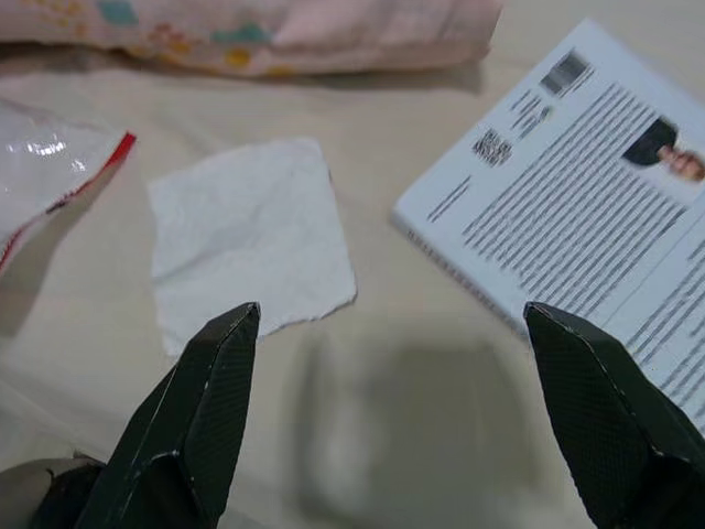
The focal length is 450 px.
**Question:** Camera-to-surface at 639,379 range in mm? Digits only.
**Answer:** 77

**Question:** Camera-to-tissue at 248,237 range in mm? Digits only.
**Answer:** 228

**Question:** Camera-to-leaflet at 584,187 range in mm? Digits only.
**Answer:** 212

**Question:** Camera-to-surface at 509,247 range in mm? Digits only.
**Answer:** 207

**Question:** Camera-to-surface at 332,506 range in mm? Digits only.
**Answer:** 184

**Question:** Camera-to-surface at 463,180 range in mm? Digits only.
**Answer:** 222

